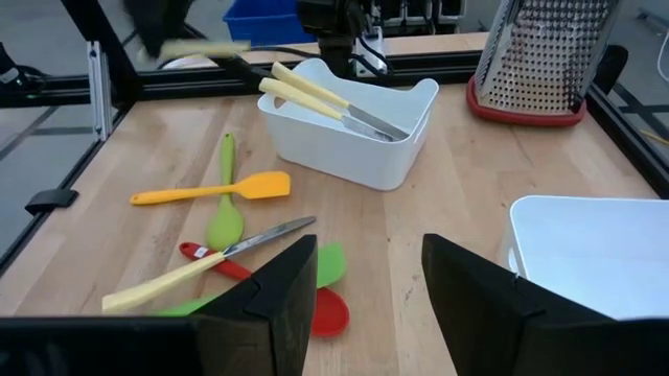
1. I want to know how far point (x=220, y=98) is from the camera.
0.584m.
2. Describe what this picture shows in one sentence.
A robot's black gripper is above a wooden table with several kitchen utensils lying on it, two plastic bins, and a mesh container near the back.
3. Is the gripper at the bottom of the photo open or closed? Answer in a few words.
It is open.
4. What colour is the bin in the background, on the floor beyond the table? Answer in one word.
Blue
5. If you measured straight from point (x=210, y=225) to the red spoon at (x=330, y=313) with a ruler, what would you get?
0.181m.
